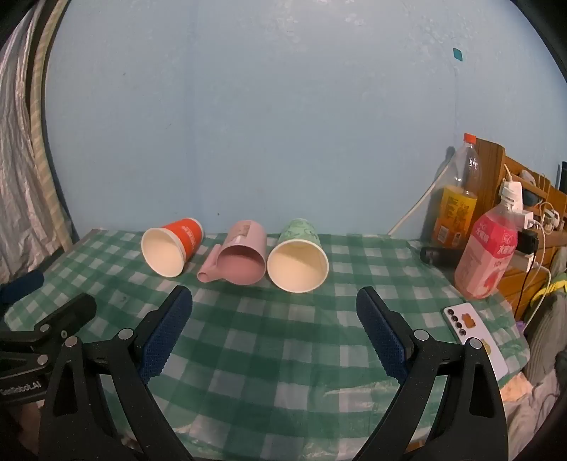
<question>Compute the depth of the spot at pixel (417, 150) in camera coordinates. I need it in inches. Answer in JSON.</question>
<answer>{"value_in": 14.1}</answer>
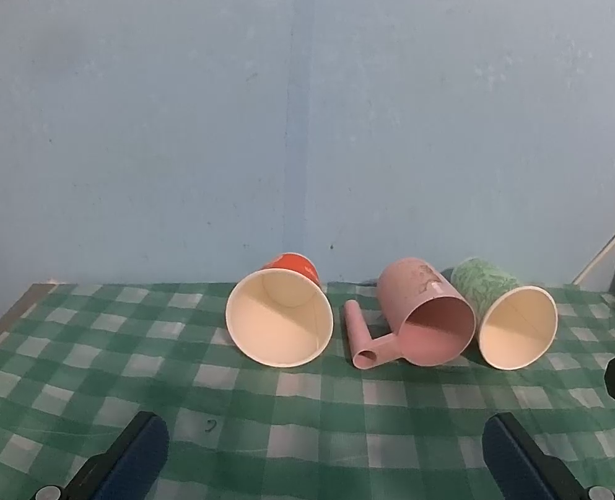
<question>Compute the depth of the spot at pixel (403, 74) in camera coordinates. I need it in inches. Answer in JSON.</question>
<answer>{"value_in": 14.6}</answer>
